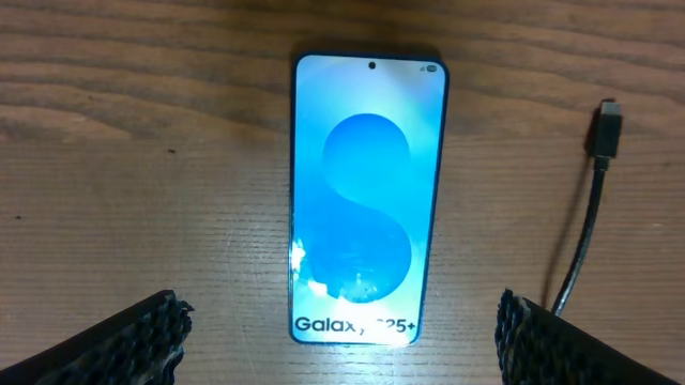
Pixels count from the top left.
How far left or right of the fingertips is the phone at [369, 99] in centimeters?
1.2 centimeters to the right
Along the gripper frame's vertical axis, how far is the phone from where the gripper points?
A) 3.9 centimeters down
B) 3.9 centimeters up
B) 3.9 centimeters up
Suppose you drive the end effector forward by 7.6 centimeters. Would you still come up short of the phone?
A) No
B) Yes
B) Yes
